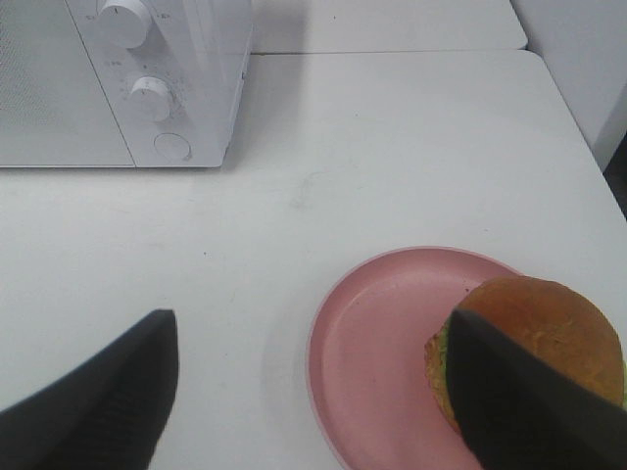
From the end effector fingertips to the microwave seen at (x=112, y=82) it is 40 cm.
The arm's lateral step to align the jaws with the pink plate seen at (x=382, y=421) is 5 cm right.
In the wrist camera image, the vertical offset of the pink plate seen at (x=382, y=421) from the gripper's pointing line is 19 cm down.
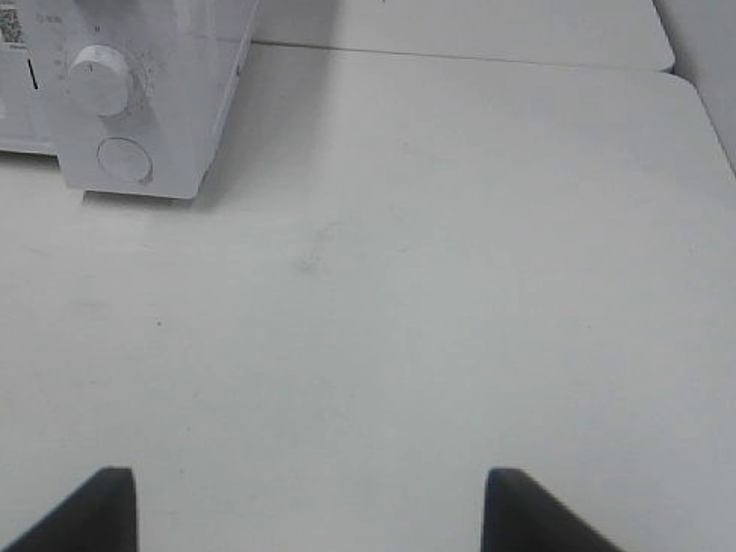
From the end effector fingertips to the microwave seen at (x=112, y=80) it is 38 cm.
